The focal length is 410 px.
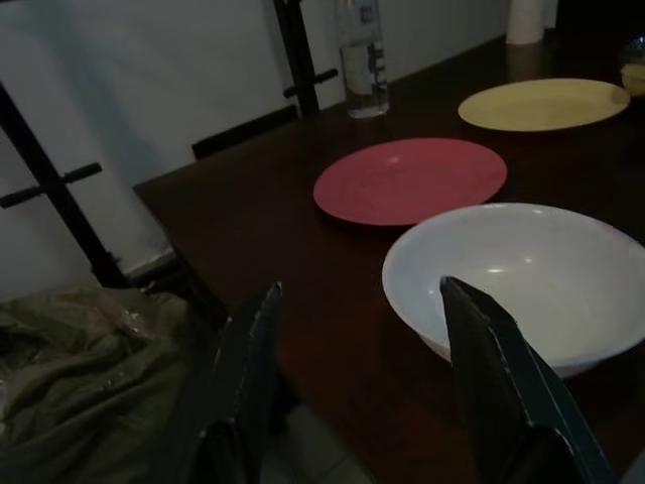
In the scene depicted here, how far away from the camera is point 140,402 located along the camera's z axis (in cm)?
68.5

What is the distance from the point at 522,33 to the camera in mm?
905

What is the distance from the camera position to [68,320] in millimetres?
808

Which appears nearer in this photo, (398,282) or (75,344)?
(398,282)

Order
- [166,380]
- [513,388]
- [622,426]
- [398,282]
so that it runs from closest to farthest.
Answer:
[513,388] → [622,426] → [398,282] → [166,380]

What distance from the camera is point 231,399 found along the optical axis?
0.223 ft

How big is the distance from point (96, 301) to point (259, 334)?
2.915ft

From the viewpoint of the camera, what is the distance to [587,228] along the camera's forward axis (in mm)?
273

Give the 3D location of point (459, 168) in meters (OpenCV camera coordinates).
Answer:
(0.148, -0.083, 0.467)

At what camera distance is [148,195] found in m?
0.611

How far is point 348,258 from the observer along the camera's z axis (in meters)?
0.371

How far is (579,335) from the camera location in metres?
0.248

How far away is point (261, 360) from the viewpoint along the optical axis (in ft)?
0.268

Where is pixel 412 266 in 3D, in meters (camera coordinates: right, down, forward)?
(0.060, 0.018, 0.295)

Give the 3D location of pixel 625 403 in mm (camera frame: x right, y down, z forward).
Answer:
(159, 86, 221)

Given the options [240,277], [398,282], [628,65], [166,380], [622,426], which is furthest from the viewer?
[166,380]

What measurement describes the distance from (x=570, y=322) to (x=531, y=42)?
85.4cm

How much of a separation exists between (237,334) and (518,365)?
52 millimetres

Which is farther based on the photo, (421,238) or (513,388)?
(421,238)

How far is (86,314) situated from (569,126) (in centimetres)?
88.6

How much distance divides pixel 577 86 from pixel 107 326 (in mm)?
905

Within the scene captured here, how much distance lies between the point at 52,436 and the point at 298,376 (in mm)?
554

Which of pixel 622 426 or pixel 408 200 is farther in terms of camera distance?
pixel 408 200
